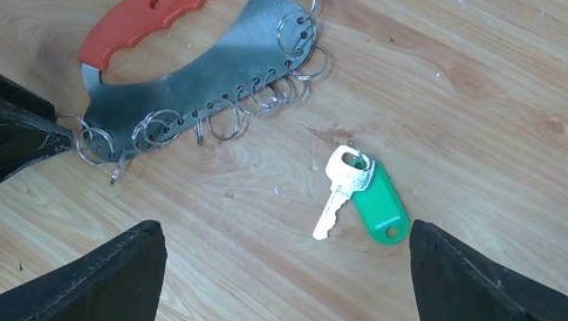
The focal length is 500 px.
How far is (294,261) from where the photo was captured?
276 mm

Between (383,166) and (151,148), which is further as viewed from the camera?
(151,148)

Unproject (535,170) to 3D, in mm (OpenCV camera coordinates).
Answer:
(127, 5, 251)

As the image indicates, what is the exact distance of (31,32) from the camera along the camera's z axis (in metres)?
0.319

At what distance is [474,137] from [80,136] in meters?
0.228

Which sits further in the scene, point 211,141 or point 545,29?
point 211,141

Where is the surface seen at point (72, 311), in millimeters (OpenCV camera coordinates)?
(-37, 26, 86)

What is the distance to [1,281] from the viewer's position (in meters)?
0.317

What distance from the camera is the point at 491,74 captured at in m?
0.257

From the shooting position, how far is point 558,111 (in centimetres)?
25.0

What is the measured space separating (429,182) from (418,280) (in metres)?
0.133

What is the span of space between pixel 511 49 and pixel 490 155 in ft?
0.180

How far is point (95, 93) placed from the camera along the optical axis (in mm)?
305

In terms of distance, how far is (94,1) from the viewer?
31.0cm

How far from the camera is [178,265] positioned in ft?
0.954

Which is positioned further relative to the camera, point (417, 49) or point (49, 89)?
point (49, 89)

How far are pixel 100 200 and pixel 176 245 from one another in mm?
56

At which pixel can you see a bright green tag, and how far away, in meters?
[381, 206], 0.263 meters
